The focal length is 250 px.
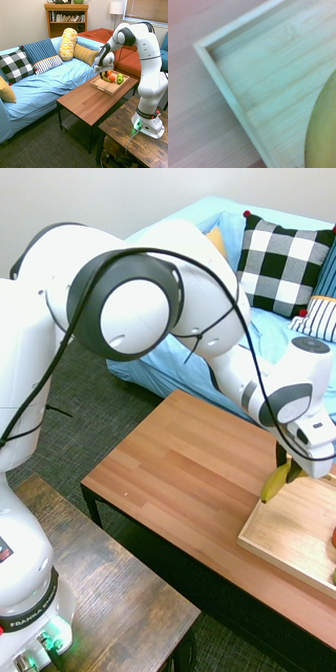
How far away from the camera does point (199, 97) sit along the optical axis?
0.263 metres

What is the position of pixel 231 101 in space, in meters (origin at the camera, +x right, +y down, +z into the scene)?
(-0.020, 0.017, 0.245)

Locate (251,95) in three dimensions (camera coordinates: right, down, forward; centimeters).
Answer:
(0.0, 1.2, 26.3)

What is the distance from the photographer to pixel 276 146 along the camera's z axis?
261 mm

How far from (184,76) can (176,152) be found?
3.01 inches

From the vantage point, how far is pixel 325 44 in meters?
0.270

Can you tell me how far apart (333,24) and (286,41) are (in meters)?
0.056

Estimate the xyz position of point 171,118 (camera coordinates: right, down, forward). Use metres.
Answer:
(-0.081, 0.035, 0.260)

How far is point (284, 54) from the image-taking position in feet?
0.878

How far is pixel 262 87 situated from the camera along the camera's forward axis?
0.866 ft

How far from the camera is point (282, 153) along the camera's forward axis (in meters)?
0.261

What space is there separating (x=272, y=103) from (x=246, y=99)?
0.027m

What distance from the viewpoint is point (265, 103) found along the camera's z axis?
26.3 cm

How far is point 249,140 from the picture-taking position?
10.32 inches

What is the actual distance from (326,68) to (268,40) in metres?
0.069

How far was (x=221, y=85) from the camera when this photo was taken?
0.244 m

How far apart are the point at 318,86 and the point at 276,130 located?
6.4 cm

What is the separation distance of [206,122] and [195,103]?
0.023 m
